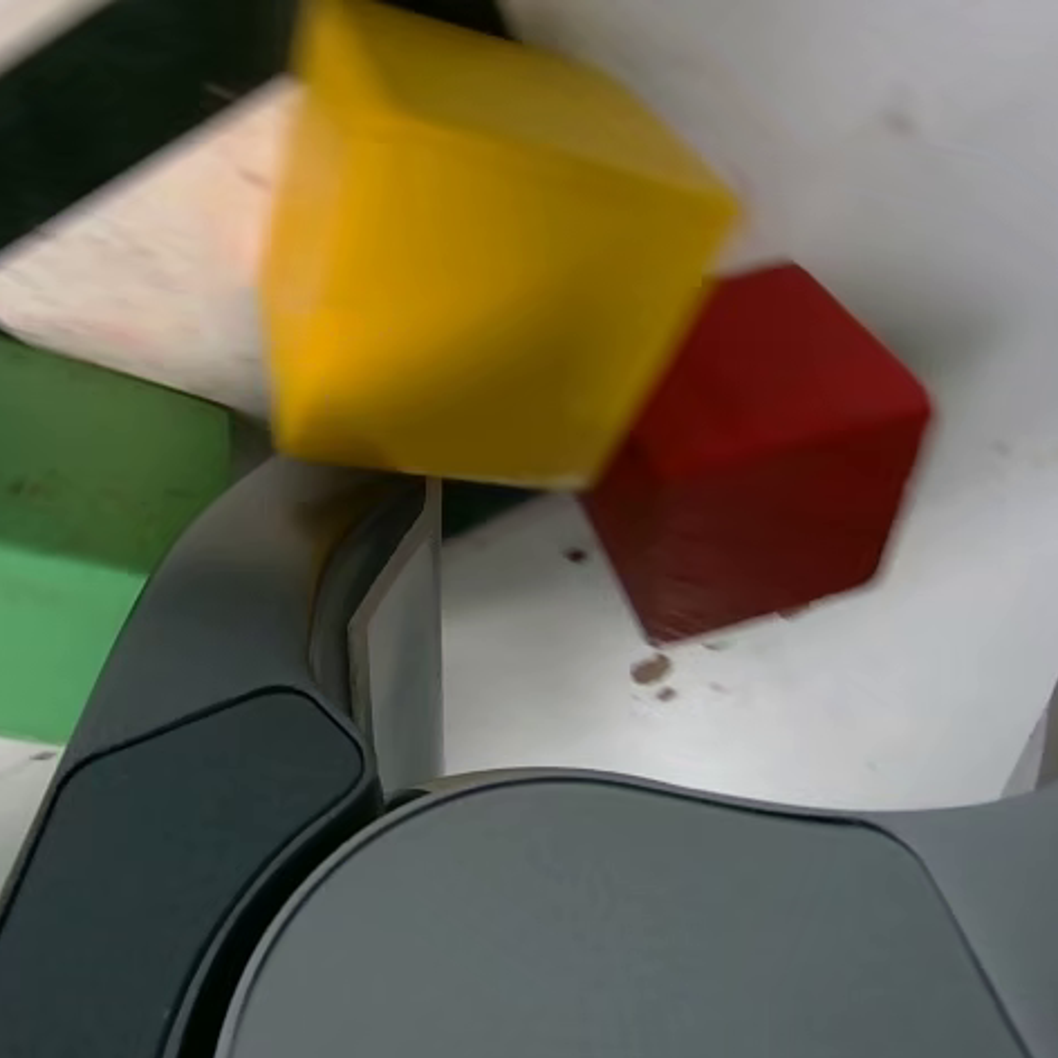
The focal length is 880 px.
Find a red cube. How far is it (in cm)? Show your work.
Position in the image: (745, 503)
Opposite edges: (662, 639), (861, 325)
Span in the image = √((861 - 662)² + (639 - 325)²) = 372 px
Actual span ≈ 5.7 cm
Depth = focal length × actual span / span in the image = 880 × 5.7 / 372 = 13.5 cm
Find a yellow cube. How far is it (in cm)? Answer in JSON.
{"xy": [496, 234], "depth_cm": 8.7}
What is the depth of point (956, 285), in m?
0.15
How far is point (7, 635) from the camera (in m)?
0.11
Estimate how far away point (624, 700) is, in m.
0.23
